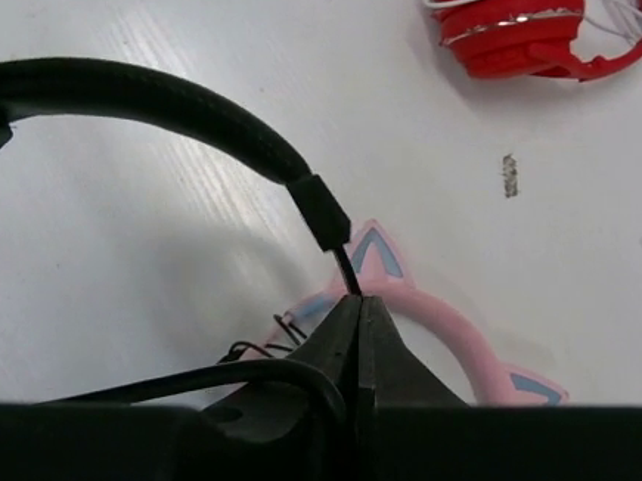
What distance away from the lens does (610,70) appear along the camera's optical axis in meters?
0.38

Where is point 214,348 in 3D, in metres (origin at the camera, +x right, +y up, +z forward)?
(-0.065, -0.067, 0.368)

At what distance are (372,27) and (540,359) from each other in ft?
0.85

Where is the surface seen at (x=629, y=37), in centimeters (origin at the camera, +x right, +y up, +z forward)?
(23.4, 15.5, 41.4)

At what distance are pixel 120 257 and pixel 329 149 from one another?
14.8 cm

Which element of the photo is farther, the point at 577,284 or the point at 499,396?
the point at 577,284

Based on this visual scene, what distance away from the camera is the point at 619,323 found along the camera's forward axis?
397mm

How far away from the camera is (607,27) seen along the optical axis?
1.364 ft

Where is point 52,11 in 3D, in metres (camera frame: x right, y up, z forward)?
(-0.167, 0.144, 0.378)

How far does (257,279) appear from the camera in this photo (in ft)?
1.23

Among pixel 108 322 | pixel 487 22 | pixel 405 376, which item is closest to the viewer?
pixel 405 376

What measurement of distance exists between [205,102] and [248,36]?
246 millimetres

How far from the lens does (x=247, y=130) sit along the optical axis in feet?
0.55

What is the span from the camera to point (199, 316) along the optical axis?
1.212 ft

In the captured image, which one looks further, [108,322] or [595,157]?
[595,157]

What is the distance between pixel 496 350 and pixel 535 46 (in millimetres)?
199

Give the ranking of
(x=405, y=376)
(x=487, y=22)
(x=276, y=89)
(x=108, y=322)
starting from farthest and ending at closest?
(x=276, y=89) > (x=108, y=322) > (x=487, y=22) > (x=405, y=376)

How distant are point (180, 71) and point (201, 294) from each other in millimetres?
144

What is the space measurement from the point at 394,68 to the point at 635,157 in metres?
0.19

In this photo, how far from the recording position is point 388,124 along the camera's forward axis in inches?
15.48

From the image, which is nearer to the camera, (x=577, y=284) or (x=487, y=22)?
(x=487, y=22)

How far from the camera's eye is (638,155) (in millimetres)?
411

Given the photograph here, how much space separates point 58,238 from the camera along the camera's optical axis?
366mm
